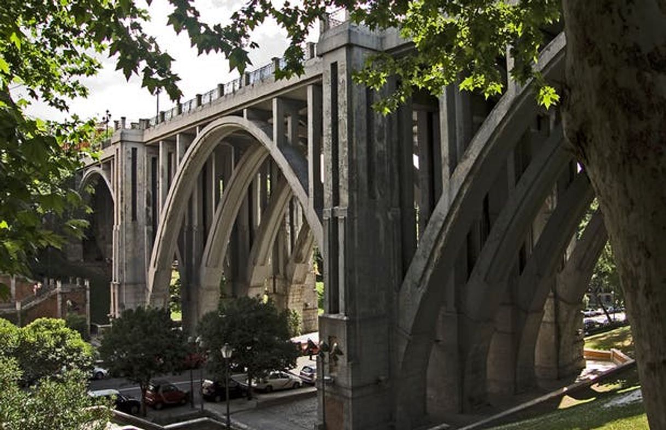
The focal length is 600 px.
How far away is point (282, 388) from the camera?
950 inches

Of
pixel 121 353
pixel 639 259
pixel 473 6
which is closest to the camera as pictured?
pixel 639 259

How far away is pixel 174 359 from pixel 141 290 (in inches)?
447

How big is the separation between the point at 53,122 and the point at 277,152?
1078 centimetres

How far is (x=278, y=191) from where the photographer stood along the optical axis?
105 feet

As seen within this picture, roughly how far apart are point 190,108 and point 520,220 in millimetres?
17314

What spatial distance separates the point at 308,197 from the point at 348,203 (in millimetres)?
2572

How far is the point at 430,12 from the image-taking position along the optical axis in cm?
916

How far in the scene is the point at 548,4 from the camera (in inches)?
334

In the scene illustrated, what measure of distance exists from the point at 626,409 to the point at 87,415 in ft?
35.7

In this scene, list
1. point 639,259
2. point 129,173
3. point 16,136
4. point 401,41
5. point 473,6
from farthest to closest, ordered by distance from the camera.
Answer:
1. point 129,173
2. point 401,41
3. point 473,6
4. point 16,136
5. point 639,259

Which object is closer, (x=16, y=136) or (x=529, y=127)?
(x=16, y=136)

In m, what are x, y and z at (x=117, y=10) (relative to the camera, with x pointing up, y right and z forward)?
(2.35, -2.49, 6.89)

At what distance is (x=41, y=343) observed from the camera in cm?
2223

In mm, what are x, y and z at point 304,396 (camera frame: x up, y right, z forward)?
(-6933, -1077, 22859)

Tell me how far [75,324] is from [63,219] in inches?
384

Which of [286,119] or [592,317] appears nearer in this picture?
[286,119]

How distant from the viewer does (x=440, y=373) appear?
17797 millimetres

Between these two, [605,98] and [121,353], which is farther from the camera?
[121,353]

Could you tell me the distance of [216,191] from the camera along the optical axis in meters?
31.8

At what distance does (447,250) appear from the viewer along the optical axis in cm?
1539

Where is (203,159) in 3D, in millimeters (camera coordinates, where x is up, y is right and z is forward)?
(2581, -6040, 27797)

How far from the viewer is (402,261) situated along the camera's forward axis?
1656cm
